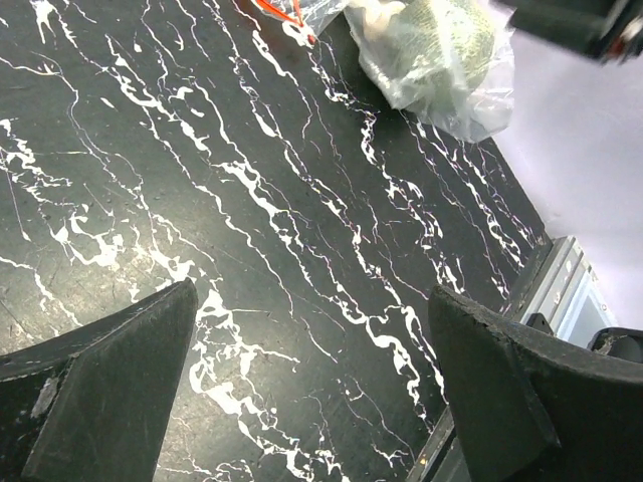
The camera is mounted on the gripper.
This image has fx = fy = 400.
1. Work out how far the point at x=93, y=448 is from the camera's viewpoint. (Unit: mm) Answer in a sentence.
Seen from the camera, the point at x=93, y=448 lies at a depth of 82 mm.
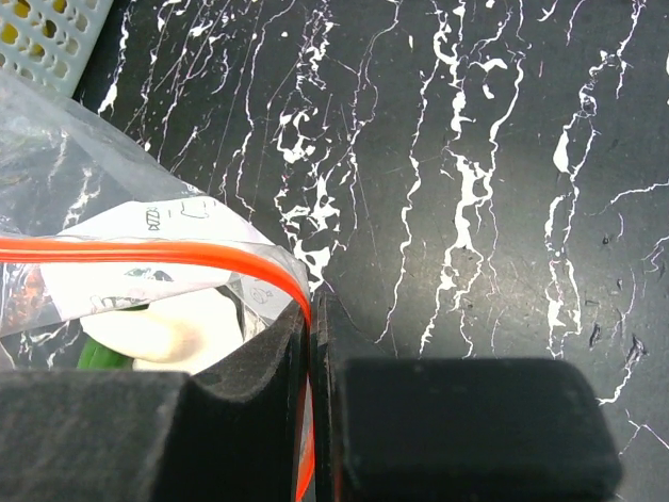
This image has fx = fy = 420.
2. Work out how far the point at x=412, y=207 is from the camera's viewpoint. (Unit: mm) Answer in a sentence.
Seen from the camera, the point at x=412, y=207 lies at a depth of 283 mm.
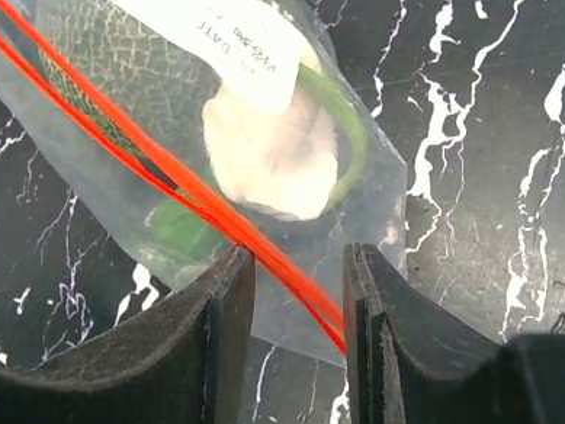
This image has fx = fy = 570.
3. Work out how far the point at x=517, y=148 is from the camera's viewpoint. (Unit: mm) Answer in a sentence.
Seen from the camera, the point at x=517, y=148 lies at a depth of 280 mm.
